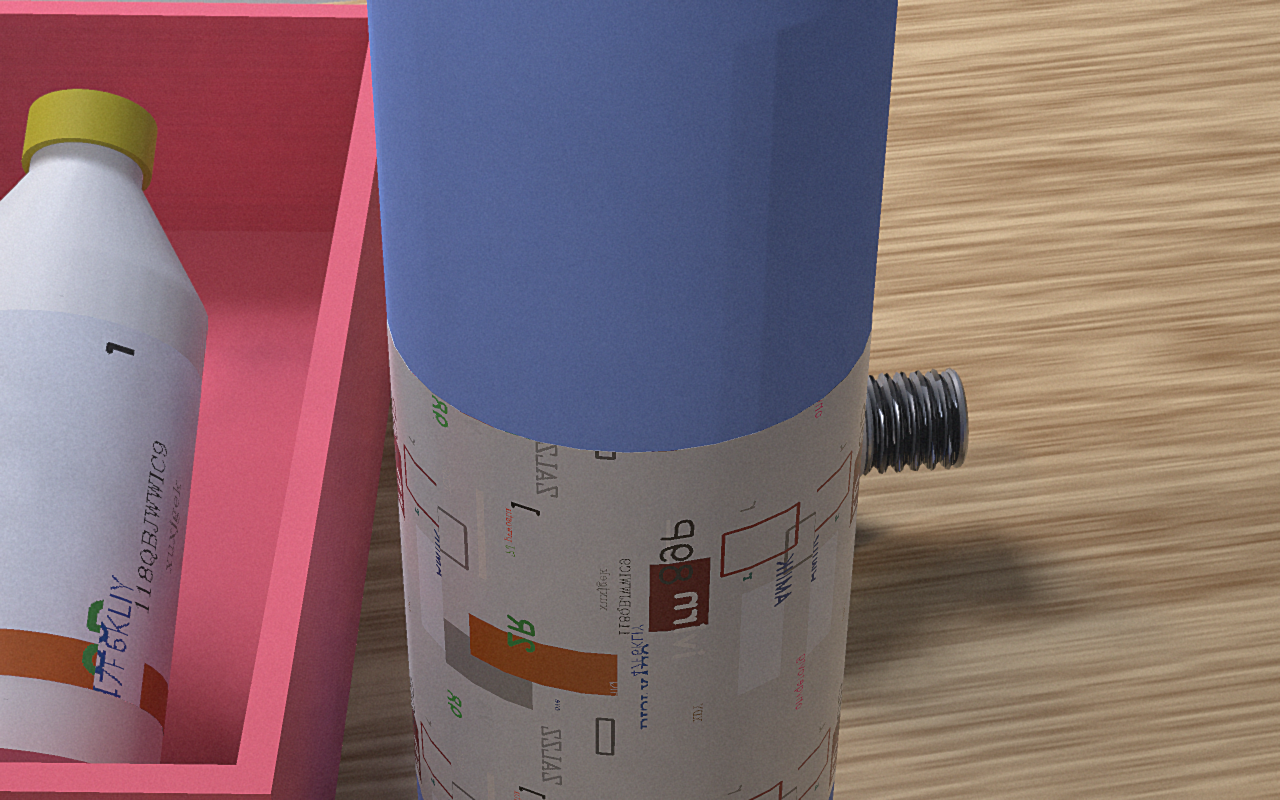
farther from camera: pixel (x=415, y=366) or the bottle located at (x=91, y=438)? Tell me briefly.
The bottle located at (x=91, y=438) is farther.
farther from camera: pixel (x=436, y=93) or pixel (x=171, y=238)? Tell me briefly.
Pixel (x=171, y=238) is farther.
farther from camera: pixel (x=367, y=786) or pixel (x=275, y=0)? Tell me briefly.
Pixel (x=275, y=0) is farther.
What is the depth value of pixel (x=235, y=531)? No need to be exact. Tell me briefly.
Looks like 636 mm.
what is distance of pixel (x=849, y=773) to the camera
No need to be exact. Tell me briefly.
576 mm, roughly.
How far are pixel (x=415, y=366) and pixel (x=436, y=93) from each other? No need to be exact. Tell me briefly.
roughly 61 mm
